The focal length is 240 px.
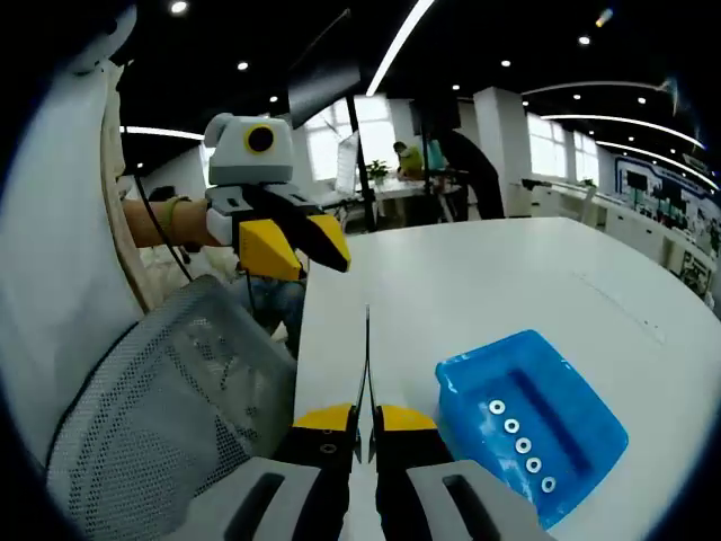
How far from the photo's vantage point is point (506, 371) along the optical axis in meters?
0.21

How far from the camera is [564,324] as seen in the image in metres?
0.26

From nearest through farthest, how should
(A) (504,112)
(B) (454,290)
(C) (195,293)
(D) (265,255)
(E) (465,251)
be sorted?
(D) (265,255), (C) (195,293), (B) (454,290), (E) (465,251), (A) (504,112)

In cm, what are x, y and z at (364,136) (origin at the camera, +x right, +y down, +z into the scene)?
(0.9, -257.8, 344.0)

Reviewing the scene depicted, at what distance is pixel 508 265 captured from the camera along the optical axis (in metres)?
0.44

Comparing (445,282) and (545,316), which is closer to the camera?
(545,316)

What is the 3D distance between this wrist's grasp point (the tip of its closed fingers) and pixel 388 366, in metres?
0.14

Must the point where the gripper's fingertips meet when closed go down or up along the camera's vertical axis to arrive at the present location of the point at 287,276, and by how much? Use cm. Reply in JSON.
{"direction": "up", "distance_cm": 6.9}

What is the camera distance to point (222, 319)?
22.3cm

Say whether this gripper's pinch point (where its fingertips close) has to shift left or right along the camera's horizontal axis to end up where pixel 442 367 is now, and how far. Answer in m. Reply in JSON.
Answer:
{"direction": "right", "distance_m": 0.062}

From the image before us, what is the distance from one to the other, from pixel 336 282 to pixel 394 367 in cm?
25.3

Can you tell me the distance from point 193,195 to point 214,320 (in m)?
4.94

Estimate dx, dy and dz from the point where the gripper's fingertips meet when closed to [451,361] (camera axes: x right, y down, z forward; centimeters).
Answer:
(7.1, 0.0, 6.3)

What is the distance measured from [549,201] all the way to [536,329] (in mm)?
2938

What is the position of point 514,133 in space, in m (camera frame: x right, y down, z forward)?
(2.336, -2.422, 2.554)

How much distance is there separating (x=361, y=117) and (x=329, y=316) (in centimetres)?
415.0

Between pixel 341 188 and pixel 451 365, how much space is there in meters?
0.88

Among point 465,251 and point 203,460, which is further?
point 465,251

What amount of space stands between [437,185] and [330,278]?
1.82 metres

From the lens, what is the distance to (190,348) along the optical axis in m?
0.18

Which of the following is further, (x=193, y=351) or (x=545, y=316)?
(x=545, y=316)

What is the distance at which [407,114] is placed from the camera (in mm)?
3295

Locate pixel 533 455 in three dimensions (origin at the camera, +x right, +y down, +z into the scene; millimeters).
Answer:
(146, 143, 127)

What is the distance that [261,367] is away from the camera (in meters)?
0.24

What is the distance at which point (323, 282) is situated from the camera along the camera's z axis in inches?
18.86

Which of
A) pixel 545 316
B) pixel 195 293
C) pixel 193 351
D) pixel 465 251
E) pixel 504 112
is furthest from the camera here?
pixel 504 112

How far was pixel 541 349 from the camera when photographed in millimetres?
181
